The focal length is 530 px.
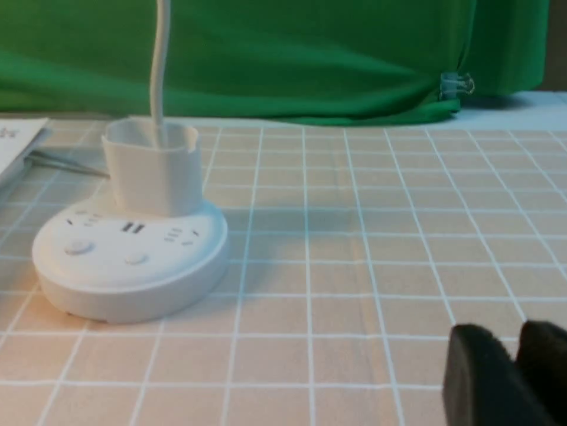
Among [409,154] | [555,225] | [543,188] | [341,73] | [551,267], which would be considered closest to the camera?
[551,267]

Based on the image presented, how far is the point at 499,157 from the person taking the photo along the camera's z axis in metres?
0.573

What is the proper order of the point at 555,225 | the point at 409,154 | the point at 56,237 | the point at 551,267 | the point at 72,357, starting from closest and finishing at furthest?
1. the point at 72,357
2. the point at 56,237
3. the point at 551,267
4. the point at 555,225
5. the point at 409,154

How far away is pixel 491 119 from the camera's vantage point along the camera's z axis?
2.173 ft

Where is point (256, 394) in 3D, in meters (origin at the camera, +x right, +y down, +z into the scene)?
(-0.015, 0.103, 0.304)

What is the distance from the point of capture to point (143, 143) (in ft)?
1.337

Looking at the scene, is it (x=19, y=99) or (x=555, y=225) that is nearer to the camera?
(x=555, y=225)

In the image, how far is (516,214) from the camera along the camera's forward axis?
474 millimetres

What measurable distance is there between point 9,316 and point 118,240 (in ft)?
0.271

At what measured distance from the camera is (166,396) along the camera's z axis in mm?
302

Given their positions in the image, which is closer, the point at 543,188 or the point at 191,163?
the point at 191,163

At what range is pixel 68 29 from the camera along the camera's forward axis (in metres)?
0.608

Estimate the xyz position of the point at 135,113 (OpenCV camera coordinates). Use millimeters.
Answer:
(-176, -118, 645)

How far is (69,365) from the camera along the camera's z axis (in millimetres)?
320

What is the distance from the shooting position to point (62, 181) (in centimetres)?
50.9

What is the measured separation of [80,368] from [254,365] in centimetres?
10.2

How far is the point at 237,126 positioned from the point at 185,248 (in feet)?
0.937

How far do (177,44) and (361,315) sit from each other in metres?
0.399

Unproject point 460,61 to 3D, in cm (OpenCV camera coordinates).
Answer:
(20.9, -17.9, 63.1)

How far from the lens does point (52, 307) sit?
0.362m

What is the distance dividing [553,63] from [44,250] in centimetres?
67.6
